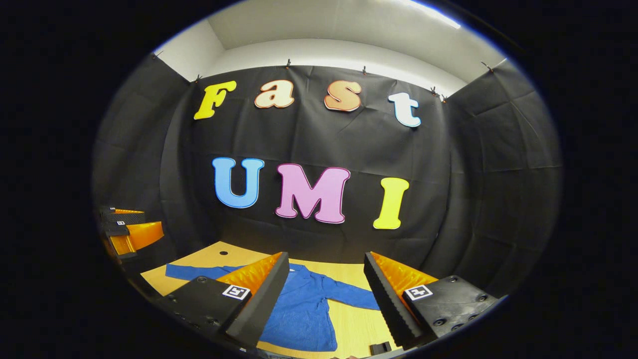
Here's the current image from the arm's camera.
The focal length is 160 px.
> Checking: how far is the pale wooden table at column 349, row 271 from my camera right now? (in metres) Digits only.
0.726
> The spot at pixel column 386, row 166 — depth? (in metres) Digits only.
0.851
> What is the distance between the camera and the spot at pixel column 327, row 77? (in metres) Digits only.
0.868
> How far from the camera would you say the spot at pixel column 436, row 246 is? (in metres) Digits only.
0.818
